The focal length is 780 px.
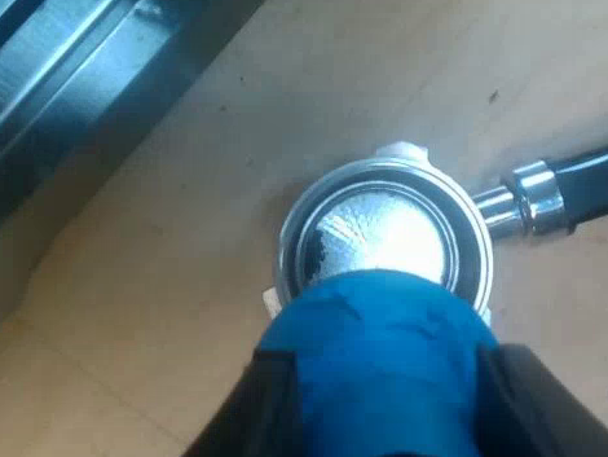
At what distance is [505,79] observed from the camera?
255 mm

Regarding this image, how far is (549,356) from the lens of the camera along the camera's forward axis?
0.252 metres

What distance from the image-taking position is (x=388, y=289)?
136 millimetres

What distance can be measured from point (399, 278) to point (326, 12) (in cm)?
13.5

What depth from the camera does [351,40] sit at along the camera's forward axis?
0.251m

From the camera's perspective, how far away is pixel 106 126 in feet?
0.657

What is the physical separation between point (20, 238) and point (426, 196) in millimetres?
105

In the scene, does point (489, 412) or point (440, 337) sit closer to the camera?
point (489, 412)

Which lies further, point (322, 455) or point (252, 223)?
point (252, 223)

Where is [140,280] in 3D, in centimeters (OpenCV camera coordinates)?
(-4.9, 1.6, 24.0)

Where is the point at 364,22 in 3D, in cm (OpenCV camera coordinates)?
(1.9, -6.6, 25.1)

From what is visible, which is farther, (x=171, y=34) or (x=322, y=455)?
(x=171, y=34)

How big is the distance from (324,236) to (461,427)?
0.396 feet

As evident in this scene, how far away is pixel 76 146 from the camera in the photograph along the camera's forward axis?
0.633 feet

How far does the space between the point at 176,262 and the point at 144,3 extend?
0.081 m

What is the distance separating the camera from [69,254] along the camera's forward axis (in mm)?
238

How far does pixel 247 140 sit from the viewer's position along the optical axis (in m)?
0.245
